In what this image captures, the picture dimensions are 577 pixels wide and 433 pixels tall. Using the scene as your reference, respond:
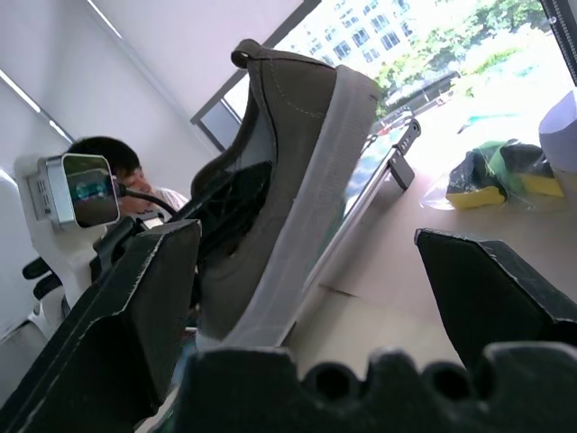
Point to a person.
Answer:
(121, 152)

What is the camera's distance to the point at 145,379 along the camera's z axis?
66 millimetres

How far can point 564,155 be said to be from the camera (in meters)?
0.270

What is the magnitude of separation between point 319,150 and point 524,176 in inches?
14.24

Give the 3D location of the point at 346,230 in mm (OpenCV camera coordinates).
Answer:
(91, 23, 543)

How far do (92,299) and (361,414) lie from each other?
5.0cm

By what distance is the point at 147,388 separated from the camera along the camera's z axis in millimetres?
67

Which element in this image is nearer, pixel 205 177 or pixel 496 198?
pixel 205 177

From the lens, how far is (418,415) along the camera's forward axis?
4.5cm

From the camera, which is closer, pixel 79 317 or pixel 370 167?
pixel 79 317

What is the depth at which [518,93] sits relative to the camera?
525 millimetres

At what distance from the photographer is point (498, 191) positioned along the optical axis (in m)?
0.443

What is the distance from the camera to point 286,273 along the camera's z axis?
0.170 metres

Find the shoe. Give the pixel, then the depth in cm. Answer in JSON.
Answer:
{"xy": [279, 188], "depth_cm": 17.3}

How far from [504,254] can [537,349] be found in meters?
0.024

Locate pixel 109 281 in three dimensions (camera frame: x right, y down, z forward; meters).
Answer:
(-0.033, 0.012, 0.066)

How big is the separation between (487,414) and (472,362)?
34mm

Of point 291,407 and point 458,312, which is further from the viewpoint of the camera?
point 458,312

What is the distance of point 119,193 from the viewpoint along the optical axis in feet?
0.711
